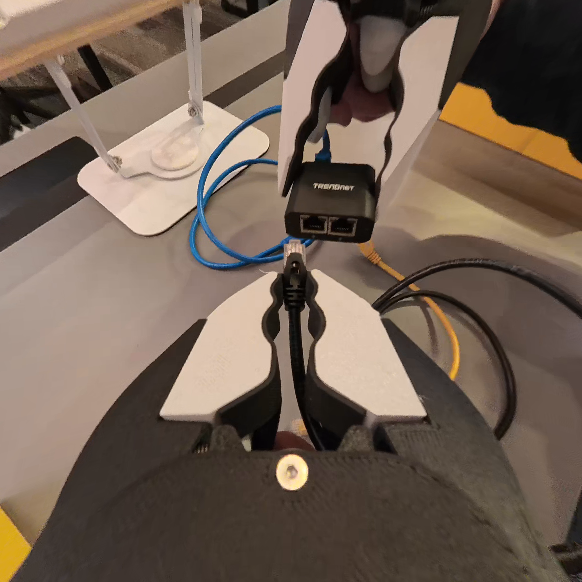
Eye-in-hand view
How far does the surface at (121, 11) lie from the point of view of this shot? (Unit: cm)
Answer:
Depth: 20.2cm.
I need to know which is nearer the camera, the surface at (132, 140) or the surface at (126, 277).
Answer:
Should be the surface at (126, 277).
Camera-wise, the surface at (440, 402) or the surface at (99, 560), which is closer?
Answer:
The nearer one is the surface at (99, 560).
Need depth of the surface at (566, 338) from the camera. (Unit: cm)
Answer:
Roughly 24.6cm.
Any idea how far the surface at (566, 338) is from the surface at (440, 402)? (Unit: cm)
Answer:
29.3cm
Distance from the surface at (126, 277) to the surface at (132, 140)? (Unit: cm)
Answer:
About 22.3cm apart.
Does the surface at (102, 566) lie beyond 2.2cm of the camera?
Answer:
yes
